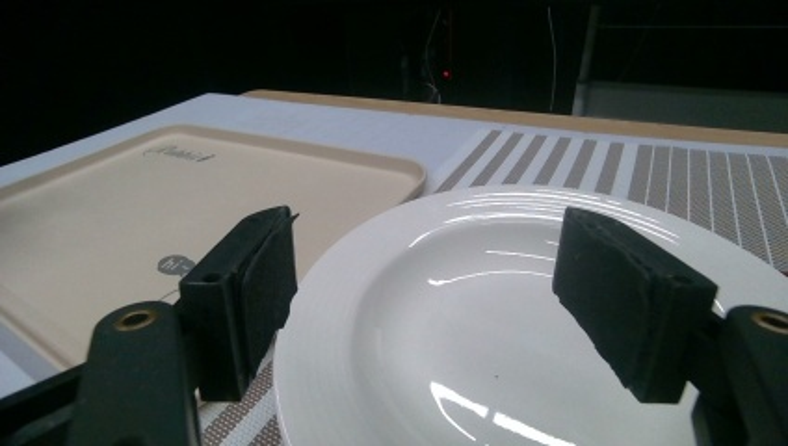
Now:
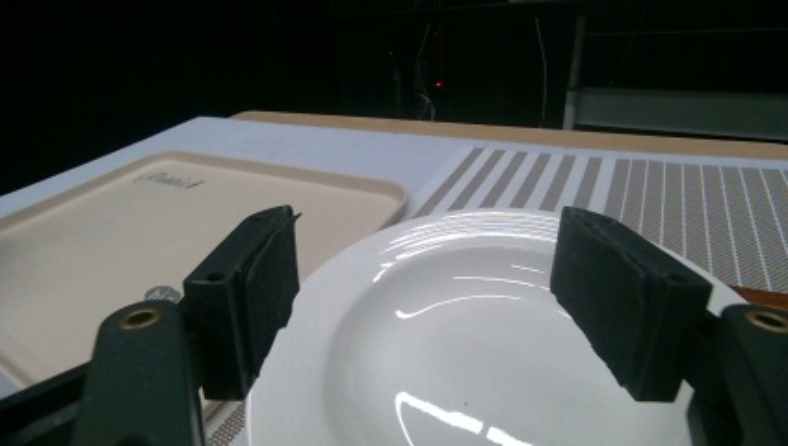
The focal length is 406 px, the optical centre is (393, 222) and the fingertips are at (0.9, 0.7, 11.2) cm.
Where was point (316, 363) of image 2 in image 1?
[343, 331]
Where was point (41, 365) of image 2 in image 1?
[55, 329]
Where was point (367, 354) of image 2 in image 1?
[393, 324]
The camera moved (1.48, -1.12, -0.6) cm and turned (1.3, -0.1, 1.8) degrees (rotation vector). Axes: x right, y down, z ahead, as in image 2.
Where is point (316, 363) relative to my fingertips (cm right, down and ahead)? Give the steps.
In image 1: (343, 331)
Lens distortion: small
Corrected for the turn = (343, 331) rotated by (-1.3, 0.1, -1.8) degrees = (347, 342)
Parallax in x = 347 - 316 = 31 px
Pixels from centre = 347 - 393 = -46 px
Depth = (focal length · move right - pixels from centre · move ahead) / parallax = (406 · 1.48 - (-46) · (-0.6)) / 31 = (600.88 - 27.6) / 31 = 573.28 / 31 = 18.5 cm
Right of the camera = (x - centre x) · depth / focal length = (316 - 393) · 18.5 / 406 = -3.5 cm
Down from the camera = (y - centre y) · depth / focal length = (363 - 222) · 18.5 / 406 = 6.4 cm
Offset = (right, down, depth) - fingertips = (-3.5, 6.4, 18.5) - (0.9, 0.7, 11.2) = (-4.4, 5.7, 7.3) cm
Is that point where the fingertips would close? no
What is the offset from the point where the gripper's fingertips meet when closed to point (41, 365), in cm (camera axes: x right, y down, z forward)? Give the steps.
In image 1: (55, 329)
Lens distortion: small
Corrected for the turn = (55, 329) rotated by (-1.3, 0.1, -1.8) degrees = (58, 349)
Parallax in x = 58 - 41 = 17 px
Pixels from centre = 58 - 393 = -335 px
Depth = (focal length · move right - pixels from centre · move ahead) / parallax = (406 · 1.48 - (-335) · (-0.6)) / 17 = (600.88 - 201) / 17 = 399.88 / 17 = 23.5 cm
Right of the camera ≈ -20.6 cm
Down from the camera ≈ 8.3 cm
Offset = (right, down, depth) - fingertips = (-20.6, 8.3, 23.5) - (0.9, 0.7, 11.2) = (-21.5, 7.6, 12.3) cm
Is that point where the fingertips would close? no
